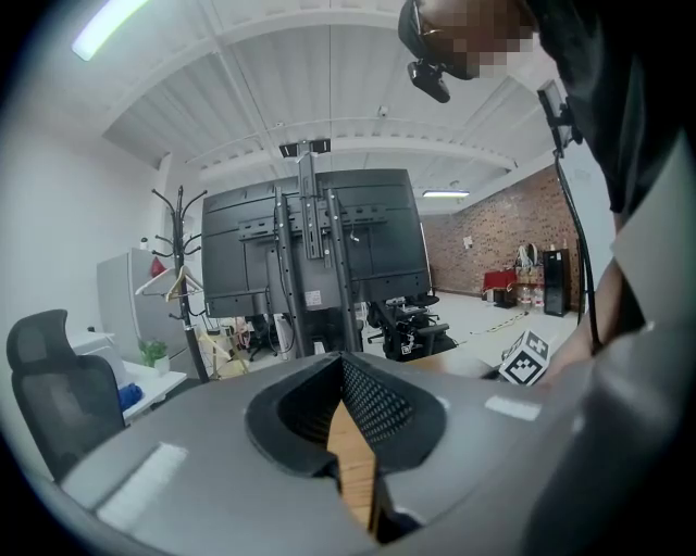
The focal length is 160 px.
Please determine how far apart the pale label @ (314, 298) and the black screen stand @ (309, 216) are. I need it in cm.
34.3 cm.
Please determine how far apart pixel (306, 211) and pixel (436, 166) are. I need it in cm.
301.3 cm.
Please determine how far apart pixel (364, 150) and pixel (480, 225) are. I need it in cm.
311.9 cm.
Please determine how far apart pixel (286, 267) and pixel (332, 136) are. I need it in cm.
207.0 cm.
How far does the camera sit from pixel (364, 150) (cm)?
182.0 cm.
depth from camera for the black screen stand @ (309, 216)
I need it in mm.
645 mm.
